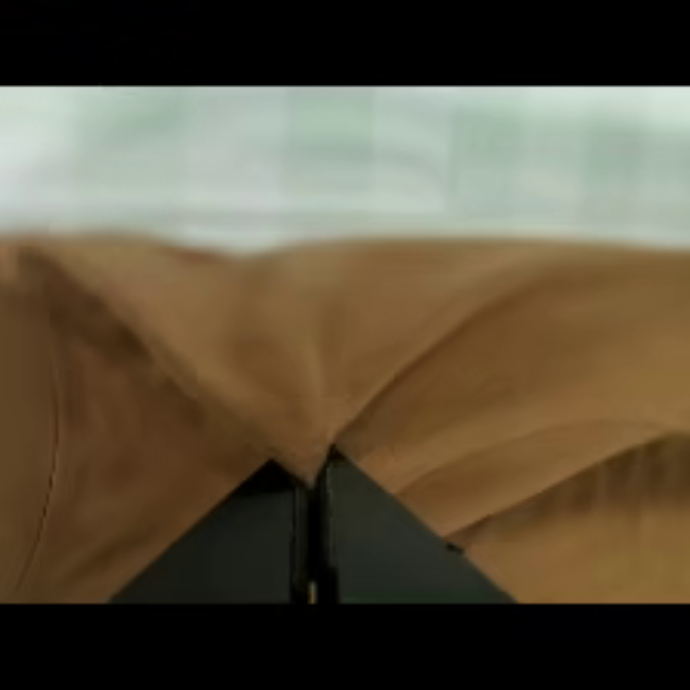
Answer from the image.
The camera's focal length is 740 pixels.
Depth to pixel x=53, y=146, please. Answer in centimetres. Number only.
24.3

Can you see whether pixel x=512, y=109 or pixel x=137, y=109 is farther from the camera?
pixel x=512, y=109

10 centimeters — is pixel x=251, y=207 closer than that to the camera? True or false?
False

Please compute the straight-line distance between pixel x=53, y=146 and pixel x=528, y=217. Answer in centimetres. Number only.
20.1

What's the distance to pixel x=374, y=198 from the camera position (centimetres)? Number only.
29.7

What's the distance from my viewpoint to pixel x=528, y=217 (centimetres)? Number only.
33.2

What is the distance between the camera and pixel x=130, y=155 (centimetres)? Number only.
25.4

